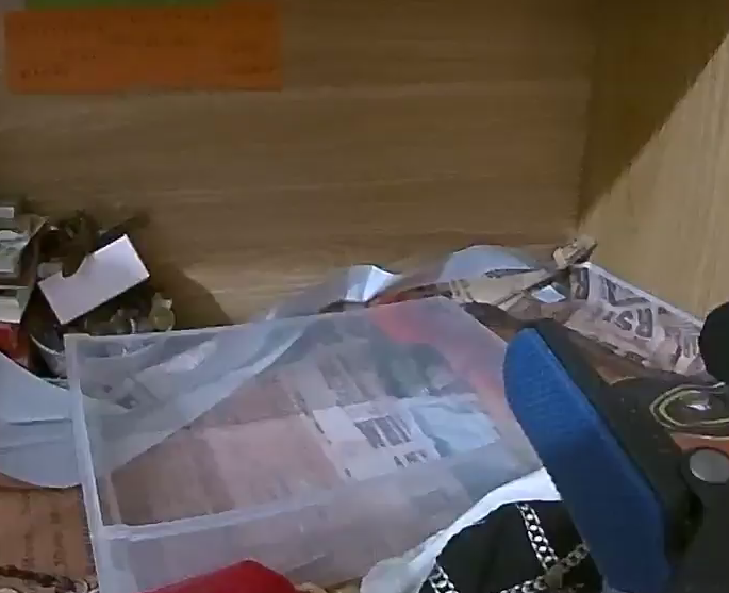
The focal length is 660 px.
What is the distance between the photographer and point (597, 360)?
0.53m

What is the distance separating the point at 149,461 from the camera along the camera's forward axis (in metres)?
0.38

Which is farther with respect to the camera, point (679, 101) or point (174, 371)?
point (679, 101)

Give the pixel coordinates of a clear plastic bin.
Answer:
(127,516)

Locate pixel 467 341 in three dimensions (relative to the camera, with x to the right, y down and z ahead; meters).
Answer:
(0.070, 0.032, 0.443)

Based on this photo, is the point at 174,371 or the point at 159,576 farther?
the point at 174,371

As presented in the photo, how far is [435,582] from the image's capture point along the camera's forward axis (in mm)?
242

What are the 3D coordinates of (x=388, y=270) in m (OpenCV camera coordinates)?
(0.022, -0.023, 0.595)

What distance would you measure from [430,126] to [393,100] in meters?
0.04

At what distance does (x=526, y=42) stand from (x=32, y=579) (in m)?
0.55

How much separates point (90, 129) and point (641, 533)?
0.46m

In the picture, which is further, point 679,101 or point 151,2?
point 679,101

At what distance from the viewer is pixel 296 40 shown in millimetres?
470

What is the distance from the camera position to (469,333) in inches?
17.33

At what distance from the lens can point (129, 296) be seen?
45.7 centimetres

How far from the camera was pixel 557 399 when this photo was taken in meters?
0.10

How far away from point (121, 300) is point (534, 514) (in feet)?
1.05

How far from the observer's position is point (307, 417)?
44.1cm
